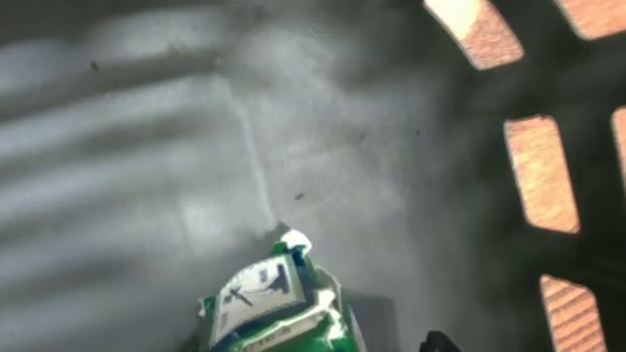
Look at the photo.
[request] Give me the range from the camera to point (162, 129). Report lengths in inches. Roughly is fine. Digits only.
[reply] 5
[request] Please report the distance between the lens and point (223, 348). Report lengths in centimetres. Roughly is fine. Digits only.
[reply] 8
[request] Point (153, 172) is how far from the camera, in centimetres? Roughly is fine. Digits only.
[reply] 13
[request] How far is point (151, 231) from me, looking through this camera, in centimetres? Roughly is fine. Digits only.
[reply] 13
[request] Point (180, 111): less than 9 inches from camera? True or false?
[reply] true
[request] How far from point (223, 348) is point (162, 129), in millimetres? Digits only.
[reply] 67
